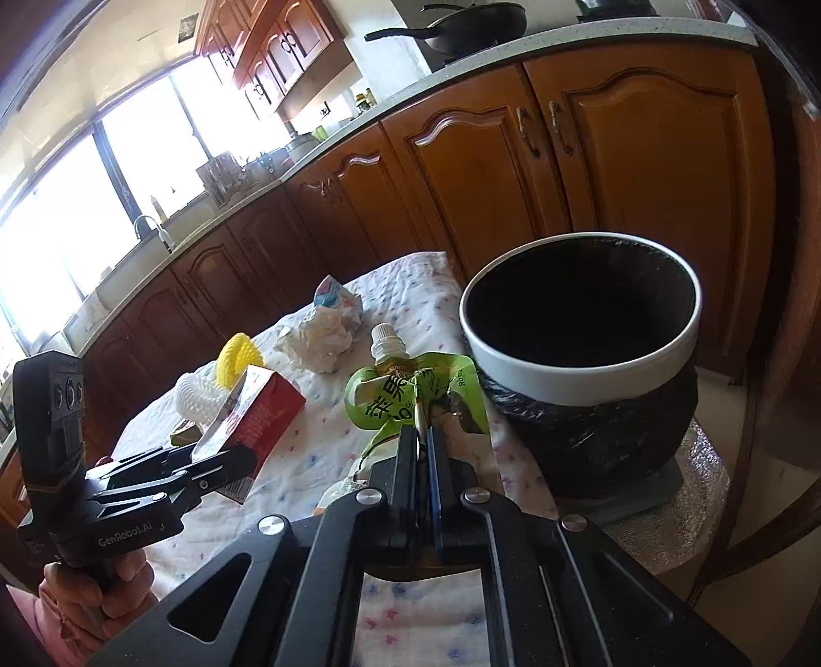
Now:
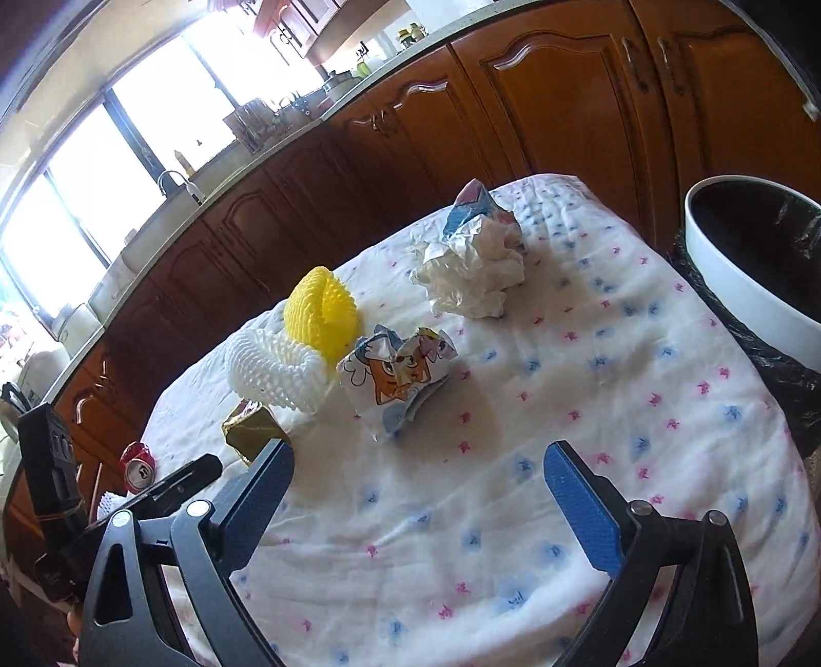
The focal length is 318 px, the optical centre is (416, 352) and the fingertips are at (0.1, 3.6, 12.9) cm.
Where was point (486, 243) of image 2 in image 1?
[317, 326]
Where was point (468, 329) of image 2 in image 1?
[314, 380]
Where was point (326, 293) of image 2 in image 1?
[241, 353]
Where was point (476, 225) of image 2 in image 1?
[311, 314]
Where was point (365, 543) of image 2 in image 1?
[237, 502]
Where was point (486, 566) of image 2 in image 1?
[284, 512]
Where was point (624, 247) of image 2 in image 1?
[424, 318]
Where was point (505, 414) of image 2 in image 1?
[313, 430]
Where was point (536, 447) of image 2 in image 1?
[322, 449]
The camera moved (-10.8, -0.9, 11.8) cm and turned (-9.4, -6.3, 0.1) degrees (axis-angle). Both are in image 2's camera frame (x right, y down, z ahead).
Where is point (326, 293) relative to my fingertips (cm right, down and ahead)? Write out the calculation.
Same point in image 1: (241, 353)
Lens distortion: too large to triangulate
Depth ~ 27.1 cm
Right of the camera ~ -8.0 cm
Down from the camera ~ -5.3 cm
Offset = (right, down, depth) - fingertips = (-8.0, -5.3, 27.1) - (0.1, 3.6, 12.9) = (-8.1, -8.9, 14.2) cm
Would the fingertips close on that exact spot? no
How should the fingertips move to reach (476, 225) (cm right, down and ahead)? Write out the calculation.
Same point in image 1: (311, 314)
Lens distortion: too large to triangulate
Depth ~ 19.0 cm
Right of the camera ~ 3.9 cm
Down from the camera ~ -8.2 cm
Offset = (right, down, depth) - fingertips = (3.9, -8.2, 19.0) - (0.1, 3.6, 12.9) = (3.8, -11.8, 6.1) cm
Would the fingertips close on that exact spot? no
